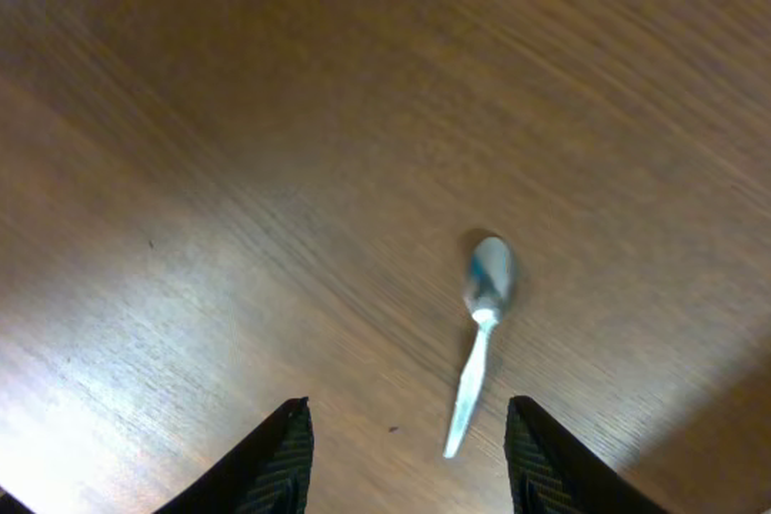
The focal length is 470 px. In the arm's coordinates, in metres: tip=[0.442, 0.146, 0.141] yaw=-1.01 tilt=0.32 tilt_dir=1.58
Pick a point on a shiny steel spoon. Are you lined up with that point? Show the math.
Shiny steel spoon: pixel (489, 287)
Where the gripper would land: (492, 244)
Gap right in the image ≈ 0.000 m
Gap up in the image ≈ -0.023 m
Image right, in the arm's axes = (cos(yaw), sin(yaw)) = (cos(-1.01), sin(-1.01)) = (0.532, -0.847)
Image up, in the arm's axes = (-sin(yaw), cos(yaw)) = (0.847, 0.532)
Move = gap right × image right + gap up × image up = 0.000 × (0.532, -0.847) + (-0.023) × (0.847, 0.532) = (-0.019, -0.012) m
Goal = tip + move = (0.442, 0.146) + (-0.019, -0.012) = (0.423, 0.134) m
Length of the move = √((-0.019)² + (-0.012)²) = 0.022 m
Lined up (within 0.02 m)? 0.022 ≥ 0.02, so no
